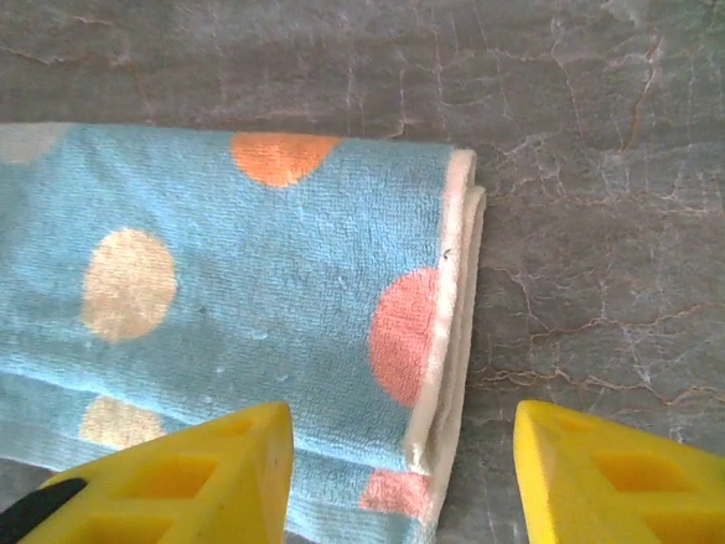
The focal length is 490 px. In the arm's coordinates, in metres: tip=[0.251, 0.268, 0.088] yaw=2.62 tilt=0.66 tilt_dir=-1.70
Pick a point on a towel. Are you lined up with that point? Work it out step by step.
Towel: at (249, 298)
Going straight down, the gripper lands at: (460, 382)
Gap right in the picture ≈ -0.075 m
Gap up in the picture ≈ 0.027 m
Picture right, in the arm's axes = (cos(yaw), sin(yaw)) = (cos(2.62), sin(2.62)) = (-0.867, 0.498)
Picture up, in the arm's axes = (-sin(yaw), cos(yaw)) = (-0.498, -0.867)
Move = gap right × picture right + gap up × picture up = -0.075 × (-0.867, 0.498) + 0.027 × (-0.498, -0.867) = (0.052, -0.061) m
Target = tip + move = (0.251, 0.268) + (0.052, -0.061) = (0.303, 0.207) m
Length of the move = √(0.052² + (-0.061)²) = 0.080 m
Lined up (within 0.02 m)? 0.080 ≥ 0.02, so no
